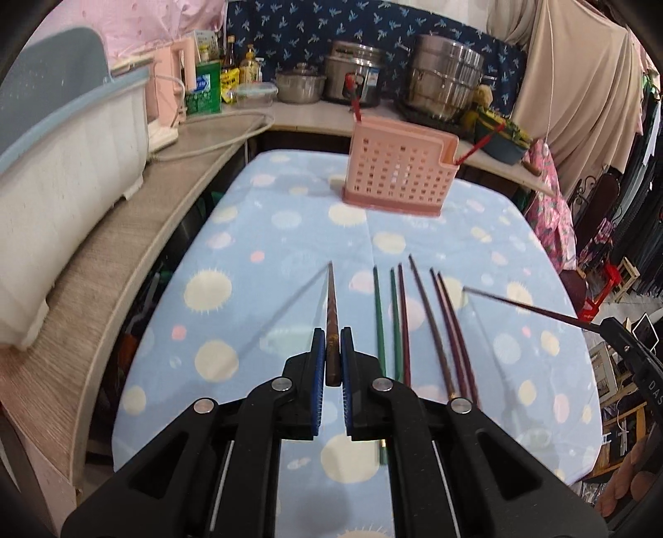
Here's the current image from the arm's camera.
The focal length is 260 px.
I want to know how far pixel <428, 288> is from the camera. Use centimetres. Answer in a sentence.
The camera sees pixel <428, 288> at a depth of 32.2 centimetres.

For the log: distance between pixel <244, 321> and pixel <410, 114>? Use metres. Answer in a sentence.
A string stretched from pixel <244, 321> to pixel <410, 114> would measure 0.857 metres.

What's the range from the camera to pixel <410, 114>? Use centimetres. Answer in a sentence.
Seen from the camera, pixel <410, 114> lies at a depth of 74.8 centimetres.

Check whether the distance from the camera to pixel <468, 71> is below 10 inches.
No.

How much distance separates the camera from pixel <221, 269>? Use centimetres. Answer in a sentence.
Pixel <221, 269> sits 30.6 centimetres from the camera.

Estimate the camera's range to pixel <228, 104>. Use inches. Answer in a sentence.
Pixel <228, 104> has a depth from the camera of 28.7 inches.

